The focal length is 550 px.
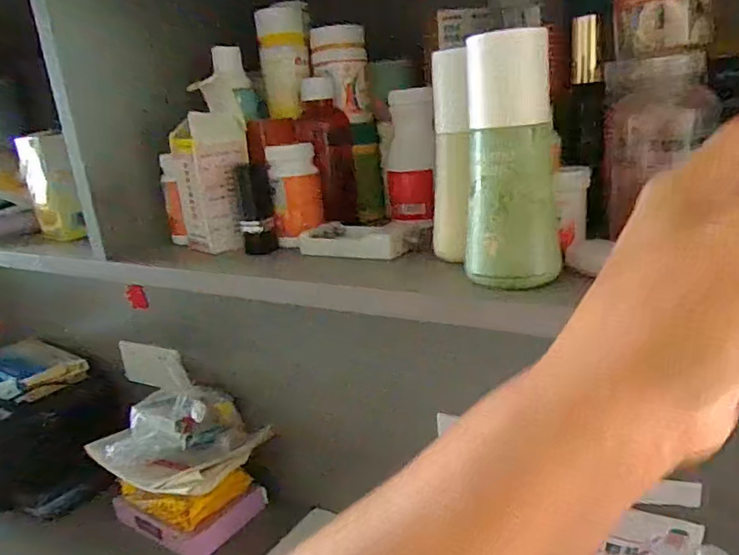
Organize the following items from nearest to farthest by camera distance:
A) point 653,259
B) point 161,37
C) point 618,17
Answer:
point 653,259 → point 618,17 → point 161,37

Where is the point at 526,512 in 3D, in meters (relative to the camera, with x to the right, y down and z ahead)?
(0.049, 0.074, 0.171)

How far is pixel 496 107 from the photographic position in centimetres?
28.7

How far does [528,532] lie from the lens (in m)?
0.172

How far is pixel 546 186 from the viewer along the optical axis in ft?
0.978

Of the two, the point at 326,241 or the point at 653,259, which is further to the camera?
the point at 326,241

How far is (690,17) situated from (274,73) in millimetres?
342

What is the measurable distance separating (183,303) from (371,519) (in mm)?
985

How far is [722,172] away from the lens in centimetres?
17.3

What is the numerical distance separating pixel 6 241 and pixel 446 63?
784mm

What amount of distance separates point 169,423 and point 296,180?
637mm

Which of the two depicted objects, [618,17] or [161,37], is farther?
[161,37]

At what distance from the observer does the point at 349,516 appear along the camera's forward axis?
21.3cm

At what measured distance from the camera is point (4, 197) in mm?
795

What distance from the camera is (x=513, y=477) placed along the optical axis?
0.170 m

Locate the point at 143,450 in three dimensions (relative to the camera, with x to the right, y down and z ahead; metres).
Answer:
(-0.376, 0.288, 0.926)

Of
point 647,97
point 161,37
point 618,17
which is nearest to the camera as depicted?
point 647,97

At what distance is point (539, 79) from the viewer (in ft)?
0.939

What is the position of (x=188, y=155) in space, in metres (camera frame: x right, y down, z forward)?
(-0.151, -0.101, 0.462)

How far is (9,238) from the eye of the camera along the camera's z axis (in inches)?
33.73

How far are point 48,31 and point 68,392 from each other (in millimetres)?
983

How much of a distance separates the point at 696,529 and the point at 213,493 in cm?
68.5

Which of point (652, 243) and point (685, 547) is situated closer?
point (652, 243)
